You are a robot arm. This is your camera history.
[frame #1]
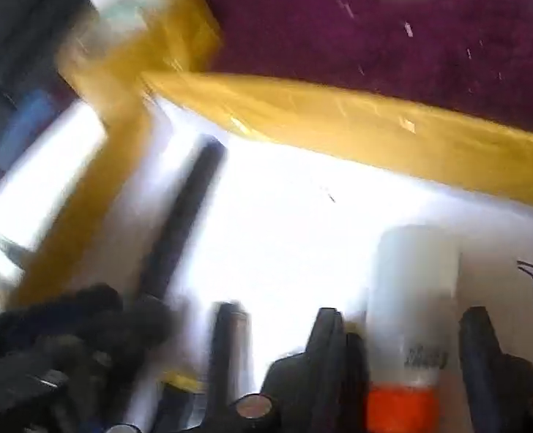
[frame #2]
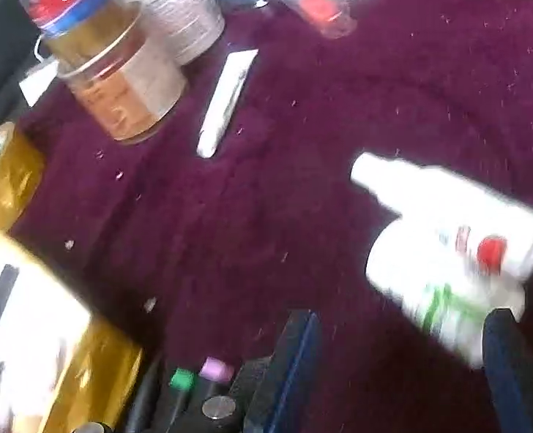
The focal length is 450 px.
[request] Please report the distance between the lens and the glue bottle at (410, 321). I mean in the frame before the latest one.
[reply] Relative to the camera, the glue bottle at (410, 321) sits at a depth of 0.104 m.
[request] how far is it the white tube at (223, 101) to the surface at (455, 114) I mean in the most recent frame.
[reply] The distance of the white tube at (223, 101) from the surface at (455, 114) is about 0.161 m.
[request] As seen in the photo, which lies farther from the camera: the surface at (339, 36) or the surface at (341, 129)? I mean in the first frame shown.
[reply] Depth comparison of the surface at (339, 36) and the surface at (341, 129): the farther is the surface at (339, 36).
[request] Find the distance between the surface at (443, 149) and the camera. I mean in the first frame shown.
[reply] The image puts the surface at (443, 149) at a depth of 0.140 m.
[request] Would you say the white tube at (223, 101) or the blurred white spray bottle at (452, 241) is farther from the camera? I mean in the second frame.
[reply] For the white tube at (223, 101) versus the blurred white spray bottle at (452, 241), the deeper object is the white tube.
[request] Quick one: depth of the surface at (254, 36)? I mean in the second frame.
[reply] The estimated depth of the surface at (254, 36) from the camera is 0.365 m.
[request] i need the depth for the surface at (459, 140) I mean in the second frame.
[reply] From the lens, the surface at (459, 140) is about 0.220 m away.
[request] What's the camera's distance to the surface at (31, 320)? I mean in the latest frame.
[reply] From the lens, the surface at (31, 320) is about 0.285 m away.
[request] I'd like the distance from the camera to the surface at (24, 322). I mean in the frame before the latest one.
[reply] Relative to the camera, the surface at (24, 322) sits at a depth of 0.166 m.
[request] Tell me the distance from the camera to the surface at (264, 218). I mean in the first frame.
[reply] Relative to the camera, the surface at (264, 218) sits at a depth of 0.189 m.
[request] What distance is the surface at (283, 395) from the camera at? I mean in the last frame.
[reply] The distance between the camera and the surface at (283, 395) comes out to 0.085 m.
